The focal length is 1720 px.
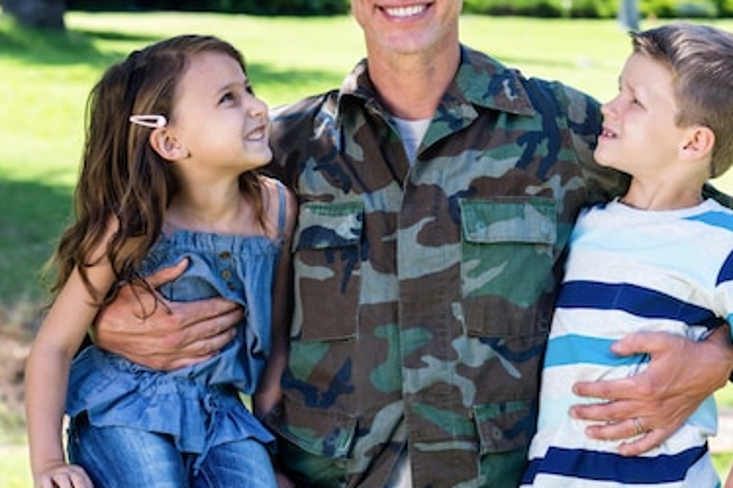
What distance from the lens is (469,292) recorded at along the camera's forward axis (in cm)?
354

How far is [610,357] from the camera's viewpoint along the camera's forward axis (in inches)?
131

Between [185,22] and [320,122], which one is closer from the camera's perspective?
[320,122]

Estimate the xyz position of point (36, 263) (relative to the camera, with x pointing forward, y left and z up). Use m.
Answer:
(11.20, 2.16, -0.13)

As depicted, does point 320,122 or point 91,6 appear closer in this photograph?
point 320,122

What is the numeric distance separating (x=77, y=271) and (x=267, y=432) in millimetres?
515

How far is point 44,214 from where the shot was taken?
42.4 feet

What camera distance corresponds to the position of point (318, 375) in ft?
11.7

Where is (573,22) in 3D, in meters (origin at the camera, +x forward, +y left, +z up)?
(38.99, -4.69, 5.02)

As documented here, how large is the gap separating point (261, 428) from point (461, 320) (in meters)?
0.47

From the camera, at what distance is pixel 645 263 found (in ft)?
10.8

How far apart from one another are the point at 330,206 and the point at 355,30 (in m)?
28.4

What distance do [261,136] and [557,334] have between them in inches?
28.4

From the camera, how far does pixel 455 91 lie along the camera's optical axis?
3659mm

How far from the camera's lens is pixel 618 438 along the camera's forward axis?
3260mm

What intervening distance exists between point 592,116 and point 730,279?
0.62 m

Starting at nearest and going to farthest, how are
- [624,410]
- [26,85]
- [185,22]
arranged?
[624,410] → [26,85] → [185,22]

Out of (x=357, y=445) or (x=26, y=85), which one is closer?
(x=357, y=445)

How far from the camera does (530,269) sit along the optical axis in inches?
140

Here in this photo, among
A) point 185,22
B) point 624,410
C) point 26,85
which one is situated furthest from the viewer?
point 185,22

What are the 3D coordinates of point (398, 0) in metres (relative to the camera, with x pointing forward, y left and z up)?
(3.59, -0.07, 0.51)

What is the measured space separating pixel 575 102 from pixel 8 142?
13.2 m

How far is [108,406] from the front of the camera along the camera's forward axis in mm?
3473
